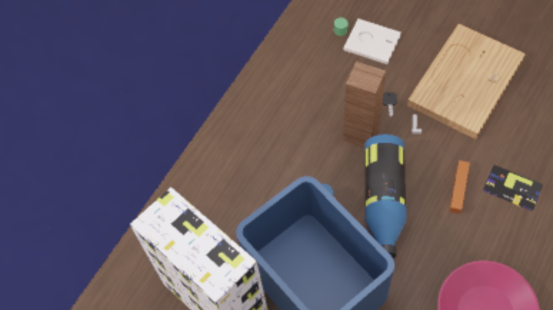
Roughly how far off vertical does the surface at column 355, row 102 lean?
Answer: 0°
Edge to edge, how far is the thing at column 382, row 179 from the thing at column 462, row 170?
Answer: 0.074 meters
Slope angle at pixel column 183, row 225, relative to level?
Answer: 0°
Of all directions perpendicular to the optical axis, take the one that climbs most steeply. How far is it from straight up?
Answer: 60°
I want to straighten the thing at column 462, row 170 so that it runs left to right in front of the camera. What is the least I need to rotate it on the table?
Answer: 75°
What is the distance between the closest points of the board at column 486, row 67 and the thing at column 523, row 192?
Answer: 0.057 meters
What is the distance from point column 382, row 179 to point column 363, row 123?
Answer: 0.099 meters
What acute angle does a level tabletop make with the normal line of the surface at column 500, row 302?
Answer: 89°
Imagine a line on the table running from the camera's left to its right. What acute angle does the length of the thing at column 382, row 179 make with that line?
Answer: 87°
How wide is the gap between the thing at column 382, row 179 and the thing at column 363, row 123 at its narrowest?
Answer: 0.008 meters
